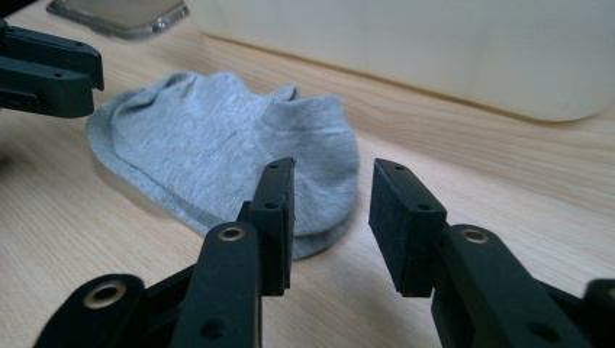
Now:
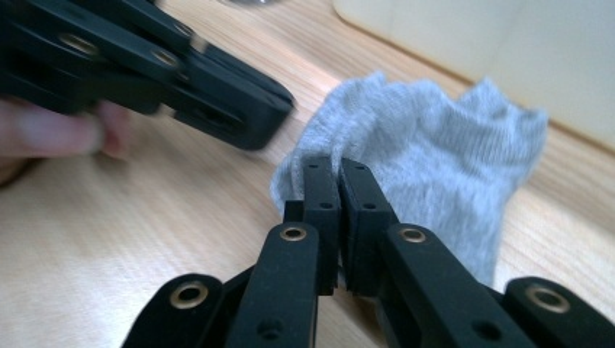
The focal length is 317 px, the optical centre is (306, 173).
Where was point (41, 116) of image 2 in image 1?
out of view
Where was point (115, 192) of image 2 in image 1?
[30, 184]
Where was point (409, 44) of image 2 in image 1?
[245, 39]
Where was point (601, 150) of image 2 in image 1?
[374, 79]
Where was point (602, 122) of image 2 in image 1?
[358, 59]
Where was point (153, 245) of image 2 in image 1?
[52, 209]
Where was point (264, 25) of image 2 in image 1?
[150, 52]
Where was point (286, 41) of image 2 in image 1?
[163, 59]
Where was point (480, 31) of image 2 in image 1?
[269, 17]
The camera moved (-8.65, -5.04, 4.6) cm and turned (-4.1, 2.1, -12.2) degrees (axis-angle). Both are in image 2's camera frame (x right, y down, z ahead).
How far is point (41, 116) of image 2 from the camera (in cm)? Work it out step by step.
Same point in image 1: out of view, so can't triangulate
Depth ≈ 9.0 cm
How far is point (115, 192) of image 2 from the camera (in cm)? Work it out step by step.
Same point in image 1: (30, 184)
Lens distortion: small
With the camera's turn undone = (30, 184) rotated by (4.1, -2.1, 12.2) degrees = (14, 99)
Disparity in x = 14 − 115 = -101 px
Pixels from centre = 14 − 306 = -292 px
Depth = (focal length × move right − pixels from centre × move ahead) ÷ disparity = (317 × (-8.65) − (-292) × 4.6) ÷ (-101) = (-2742.05 − (-1343.2)) ÷ (-101) = -1398.85 ÷ (-101) = 13.8 cm
